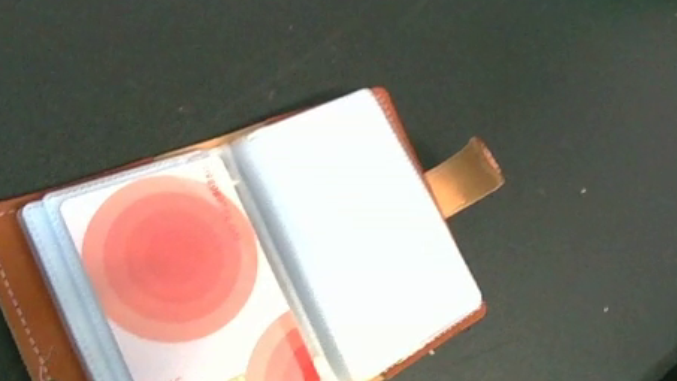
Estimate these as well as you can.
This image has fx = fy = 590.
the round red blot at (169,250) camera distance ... 18 cm
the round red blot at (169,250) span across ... 5 cm
